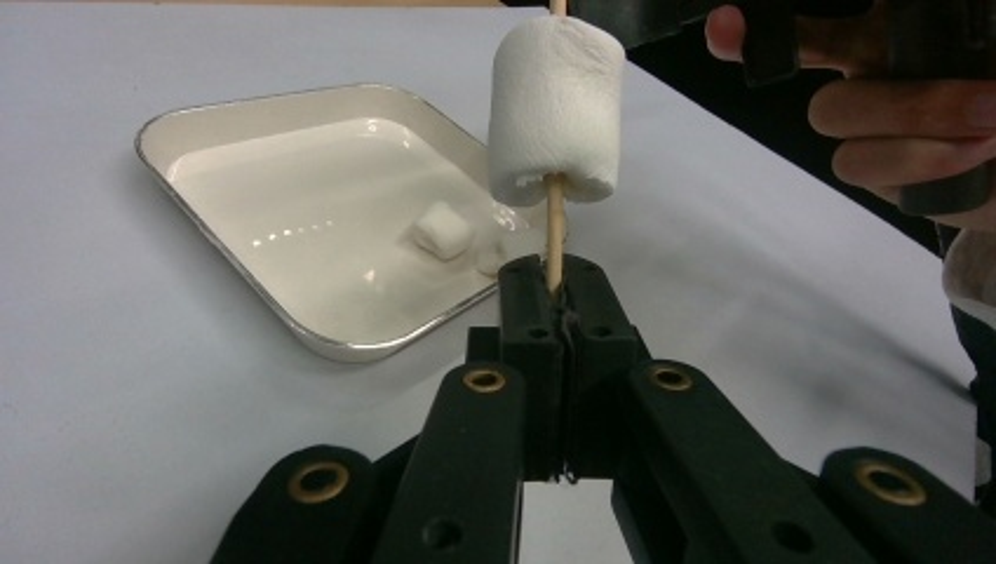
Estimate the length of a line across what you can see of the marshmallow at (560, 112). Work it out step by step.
Real span ≈ 2.9 cm
Opposite edges: (492, 109), (619, 115)
Span in pixels = √((619 − 492)² + (115 − 109)²) = 127 px
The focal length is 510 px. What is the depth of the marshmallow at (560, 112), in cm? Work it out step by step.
Depth = focal length × real span ÷ span in pixels = 510 × 2.9 ÷ 127 = 11.6 cm
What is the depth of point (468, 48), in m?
0.421
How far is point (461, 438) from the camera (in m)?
0.062
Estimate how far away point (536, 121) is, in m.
0.110
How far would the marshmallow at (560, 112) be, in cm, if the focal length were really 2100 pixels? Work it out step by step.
Depth = focal length × real span ÷ span in pixels = 2100 × 2.9 ÷ 127 = 48.0 cm
